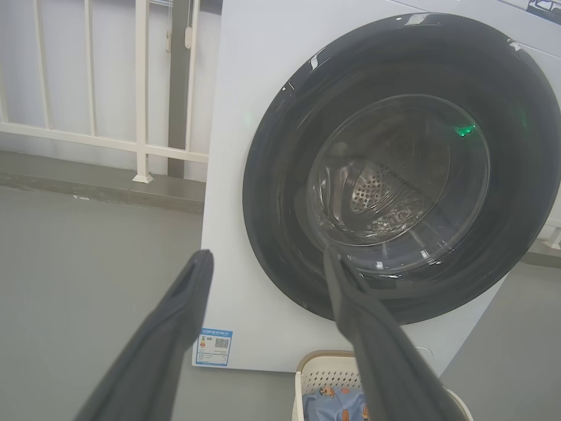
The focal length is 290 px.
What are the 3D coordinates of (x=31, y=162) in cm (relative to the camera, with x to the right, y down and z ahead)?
(-100.6, -19.2, 111.2)

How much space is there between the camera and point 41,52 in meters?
0.91

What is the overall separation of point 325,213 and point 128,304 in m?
0.55

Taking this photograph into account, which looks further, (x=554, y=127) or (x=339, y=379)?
(x=339, y=379)

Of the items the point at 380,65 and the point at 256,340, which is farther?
the point at 256,340

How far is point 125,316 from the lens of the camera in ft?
2.21

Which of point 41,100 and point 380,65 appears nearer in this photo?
point 380,65

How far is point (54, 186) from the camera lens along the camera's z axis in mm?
1070

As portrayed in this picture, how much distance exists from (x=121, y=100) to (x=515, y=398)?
1.48m

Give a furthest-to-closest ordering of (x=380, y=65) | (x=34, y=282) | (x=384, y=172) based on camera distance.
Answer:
(x=34, y=282), (x=384, y=172), (x=380, y=65)

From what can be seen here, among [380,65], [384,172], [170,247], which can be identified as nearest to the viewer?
[380,65]

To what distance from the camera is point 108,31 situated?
928mm

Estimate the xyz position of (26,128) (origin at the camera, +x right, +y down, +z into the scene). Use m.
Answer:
(-0.953, -0.307, 1.022)

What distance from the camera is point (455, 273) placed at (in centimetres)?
47.6

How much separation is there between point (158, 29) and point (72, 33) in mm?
291

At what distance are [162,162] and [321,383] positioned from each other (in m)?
0.99

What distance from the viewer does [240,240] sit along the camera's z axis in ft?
1.49

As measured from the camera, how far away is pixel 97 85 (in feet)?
3.29

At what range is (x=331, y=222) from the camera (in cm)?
48.8

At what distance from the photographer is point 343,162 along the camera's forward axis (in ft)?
1.47

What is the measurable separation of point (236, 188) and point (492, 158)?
37.0 cm

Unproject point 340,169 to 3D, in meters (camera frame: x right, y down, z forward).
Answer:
(0.095, -0.065, 0.454)

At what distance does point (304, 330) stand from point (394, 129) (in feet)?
1.28
